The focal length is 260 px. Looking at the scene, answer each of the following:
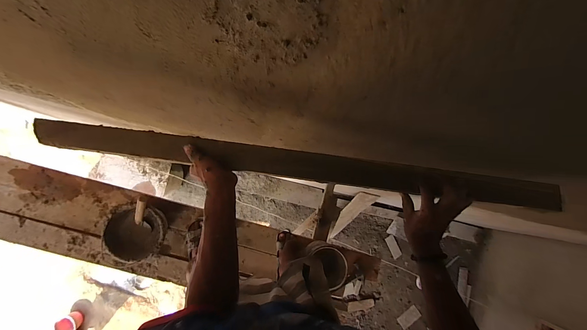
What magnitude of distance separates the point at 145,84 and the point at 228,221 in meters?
0.38

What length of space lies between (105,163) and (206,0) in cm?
264.6

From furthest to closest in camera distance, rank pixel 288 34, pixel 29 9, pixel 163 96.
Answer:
pixel 163 96, pixel 29 9, pixel 288 34

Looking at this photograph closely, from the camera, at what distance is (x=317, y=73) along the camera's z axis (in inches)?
13.38

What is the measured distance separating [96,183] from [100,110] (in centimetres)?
34.8

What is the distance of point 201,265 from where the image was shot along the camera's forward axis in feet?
1.39

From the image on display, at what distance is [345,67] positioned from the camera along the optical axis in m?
0.30

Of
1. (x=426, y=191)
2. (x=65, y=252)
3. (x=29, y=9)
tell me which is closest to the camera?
(x=29, y=9)

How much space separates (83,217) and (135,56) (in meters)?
1.14

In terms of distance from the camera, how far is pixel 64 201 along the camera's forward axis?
120.6 centimetres

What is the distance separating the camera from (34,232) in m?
1.19

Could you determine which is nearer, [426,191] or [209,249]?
[209,249]

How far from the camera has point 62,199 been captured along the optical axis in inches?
47.50

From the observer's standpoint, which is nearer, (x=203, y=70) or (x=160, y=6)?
(x=160, y=6)

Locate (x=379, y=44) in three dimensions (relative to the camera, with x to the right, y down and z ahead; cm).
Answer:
(8.4, -11.7, 24.9)

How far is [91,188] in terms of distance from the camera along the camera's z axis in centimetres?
121.7

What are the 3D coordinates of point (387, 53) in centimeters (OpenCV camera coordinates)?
(9.6, -11.3, 26.0)

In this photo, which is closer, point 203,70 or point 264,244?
point 203,70

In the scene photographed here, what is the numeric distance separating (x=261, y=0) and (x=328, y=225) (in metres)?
1.25

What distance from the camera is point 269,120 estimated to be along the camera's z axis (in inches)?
24.11

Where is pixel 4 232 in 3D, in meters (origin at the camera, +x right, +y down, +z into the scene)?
(-1.311, 0.307, 1.163)

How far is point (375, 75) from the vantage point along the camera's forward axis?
0.30m

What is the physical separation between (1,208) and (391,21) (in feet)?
5.73
